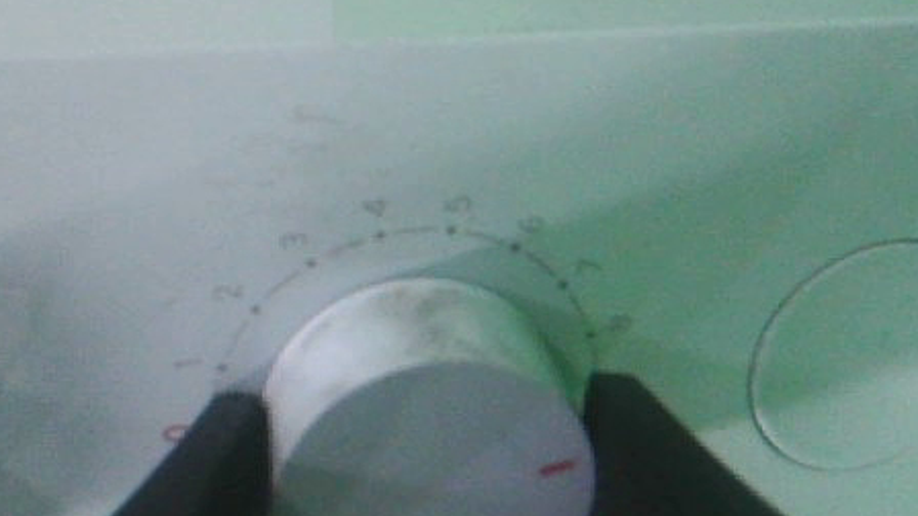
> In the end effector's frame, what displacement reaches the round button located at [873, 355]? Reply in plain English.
Relative to the gripper's fingertips, the round button located at [873, 355] is positioned 0.062m right, 0.004m up and 0.016m forward.
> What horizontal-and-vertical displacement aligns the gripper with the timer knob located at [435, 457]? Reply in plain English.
To face the timer knob located at [435, 457] head-on, the hand should translate 0.003m right and 0.007m up.
